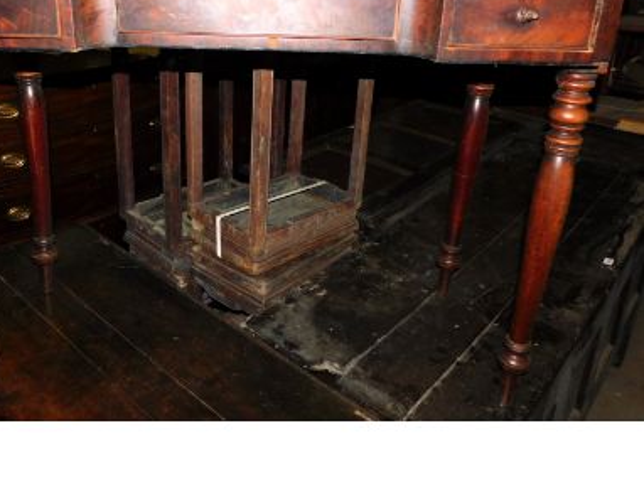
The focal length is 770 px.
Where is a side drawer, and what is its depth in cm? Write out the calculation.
Location: (526, 16)
Opposite edges: (442, 17), (612, 12)
Span in the image = √((612 - 442)² + (17 - 12)²) = 170 px
Real span ≈ 29.3 cm
Depth = focal length · real span / span in the image = 770 · 29.3 / 170 = 132.7 cm
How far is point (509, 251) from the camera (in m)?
2.157
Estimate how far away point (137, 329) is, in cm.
176.1
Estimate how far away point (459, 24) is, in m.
1.325
